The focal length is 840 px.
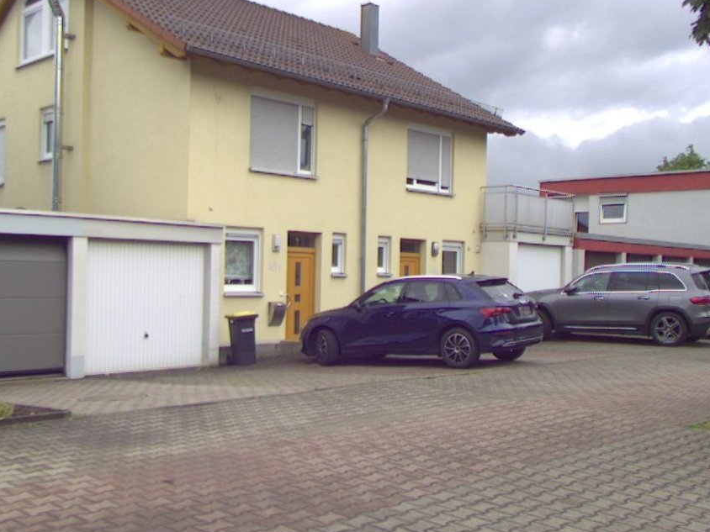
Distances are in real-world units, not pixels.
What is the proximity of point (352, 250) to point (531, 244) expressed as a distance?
6452mm

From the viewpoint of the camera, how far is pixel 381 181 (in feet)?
64.1

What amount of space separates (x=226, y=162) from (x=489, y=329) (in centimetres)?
628

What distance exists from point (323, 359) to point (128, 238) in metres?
3.89

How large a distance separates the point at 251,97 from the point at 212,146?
1.41 metres

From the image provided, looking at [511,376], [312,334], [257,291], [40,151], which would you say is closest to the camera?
[511,376]

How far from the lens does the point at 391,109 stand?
19.8 m

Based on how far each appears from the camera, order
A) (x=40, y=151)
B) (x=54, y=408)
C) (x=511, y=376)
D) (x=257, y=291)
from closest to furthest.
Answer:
(x=54, y=408) → (x=511, y=376) → (x=257, y=291) → (x=40, y=151)

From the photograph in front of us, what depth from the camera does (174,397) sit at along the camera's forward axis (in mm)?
8591

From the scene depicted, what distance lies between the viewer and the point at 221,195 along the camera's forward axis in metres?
15.9

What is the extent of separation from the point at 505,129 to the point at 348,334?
10.8 m

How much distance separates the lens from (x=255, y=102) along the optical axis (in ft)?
54.7

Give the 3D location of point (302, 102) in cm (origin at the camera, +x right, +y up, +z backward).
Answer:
(-114, 331, -1763)

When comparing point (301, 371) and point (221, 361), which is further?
point (221, 361)

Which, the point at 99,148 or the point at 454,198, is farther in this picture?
the point at 454,198

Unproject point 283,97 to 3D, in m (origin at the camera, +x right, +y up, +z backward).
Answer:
(-1.50, 3.35, -17.22)

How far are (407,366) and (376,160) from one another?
744 cm

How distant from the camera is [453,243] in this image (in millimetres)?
21890

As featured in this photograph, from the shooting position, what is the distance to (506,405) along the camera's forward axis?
8724 mm

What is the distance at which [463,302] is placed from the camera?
42.6 feet

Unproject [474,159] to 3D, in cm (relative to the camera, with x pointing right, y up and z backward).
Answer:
(309, 269, -2234)

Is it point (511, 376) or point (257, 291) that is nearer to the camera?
point (511, 376)

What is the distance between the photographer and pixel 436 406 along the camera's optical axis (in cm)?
847
